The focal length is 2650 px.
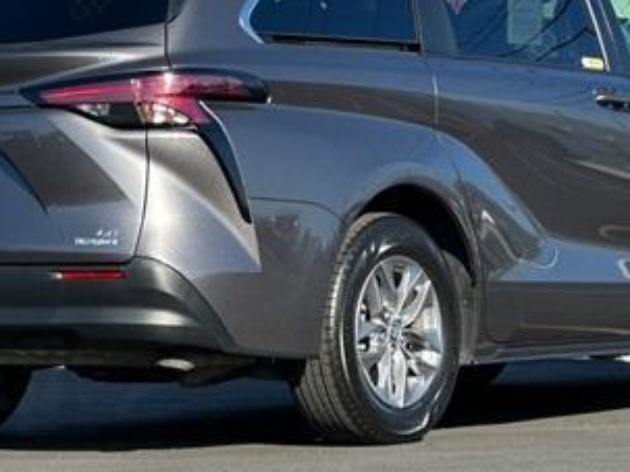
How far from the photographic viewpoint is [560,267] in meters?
9.34

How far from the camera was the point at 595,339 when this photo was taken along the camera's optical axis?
9557mm

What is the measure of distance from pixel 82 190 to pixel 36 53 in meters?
0.49

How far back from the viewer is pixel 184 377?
8480 mm

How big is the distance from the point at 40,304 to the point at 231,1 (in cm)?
115

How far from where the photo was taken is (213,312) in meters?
8.15

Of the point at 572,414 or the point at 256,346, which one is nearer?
the point at 256,346

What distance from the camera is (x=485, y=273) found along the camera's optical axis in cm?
905

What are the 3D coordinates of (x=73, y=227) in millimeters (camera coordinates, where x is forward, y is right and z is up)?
(8130, -741, 26)

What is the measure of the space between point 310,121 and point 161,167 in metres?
0.57

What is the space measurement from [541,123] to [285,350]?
1508 millimetres

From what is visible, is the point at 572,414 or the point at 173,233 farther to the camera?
the point at 572,414

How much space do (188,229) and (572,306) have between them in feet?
6.13

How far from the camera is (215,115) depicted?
8.11 metres

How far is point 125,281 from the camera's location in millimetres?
8077

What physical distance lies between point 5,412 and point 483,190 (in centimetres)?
212

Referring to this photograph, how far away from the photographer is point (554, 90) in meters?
9.41

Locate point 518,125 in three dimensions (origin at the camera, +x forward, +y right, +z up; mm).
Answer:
(9186, 708, 383)

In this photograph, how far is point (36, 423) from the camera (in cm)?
1014

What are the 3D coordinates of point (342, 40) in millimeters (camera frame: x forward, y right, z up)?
(8724, 89, 645)
